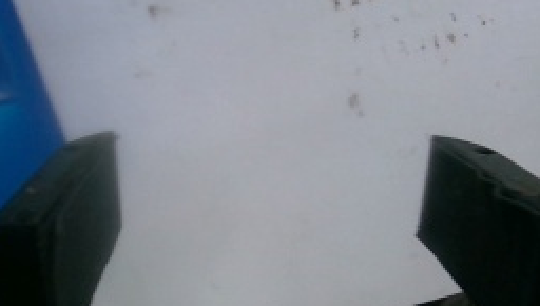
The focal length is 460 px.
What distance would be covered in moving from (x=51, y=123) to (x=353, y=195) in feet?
0.689

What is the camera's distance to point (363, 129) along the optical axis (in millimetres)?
320

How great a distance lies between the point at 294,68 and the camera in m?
0.304

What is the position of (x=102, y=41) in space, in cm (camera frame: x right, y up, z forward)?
(-10.9, 7.3, 28.5)

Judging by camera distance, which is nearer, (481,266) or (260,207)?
(481,266)

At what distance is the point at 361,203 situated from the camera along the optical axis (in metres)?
0.333

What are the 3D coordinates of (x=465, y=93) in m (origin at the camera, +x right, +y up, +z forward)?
(0.130, 0.040, 0.321)

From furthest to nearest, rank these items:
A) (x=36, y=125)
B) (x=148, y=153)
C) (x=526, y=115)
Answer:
1. (x=526, y=115)
2. (x=148, y=153)
3. (x=36, y=125)

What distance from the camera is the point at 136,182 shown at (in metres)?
0.312

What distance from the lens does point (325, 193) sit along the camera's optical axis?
0.328m

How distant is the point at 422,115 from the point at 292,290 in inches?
6.13

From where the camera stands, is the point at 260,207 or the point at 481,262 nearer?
the point at 481,262

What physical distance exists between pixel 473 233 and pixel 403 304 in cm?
29.2

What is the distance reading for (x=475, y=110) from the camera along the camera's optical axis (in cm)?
32.5

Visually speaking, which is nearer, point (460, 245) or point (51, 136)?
point (460, 245)

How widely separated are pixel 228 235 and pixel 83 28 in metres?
0.172

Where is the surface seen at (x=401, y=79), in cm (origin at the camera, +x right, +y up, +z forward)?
(8.7, 5.0, 31.3)

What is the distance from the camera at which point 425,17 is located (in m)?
0.305

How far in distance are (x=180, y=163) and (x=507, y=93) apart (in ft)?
0.743

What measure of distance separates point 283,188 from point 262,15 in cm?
11.8

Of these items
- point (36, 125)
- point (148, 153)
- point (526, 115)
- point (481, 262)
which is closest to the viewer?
point (481, 262)

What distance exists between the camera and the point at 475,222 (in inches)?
3.47

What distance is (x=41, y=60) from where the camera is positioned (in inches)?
11.17
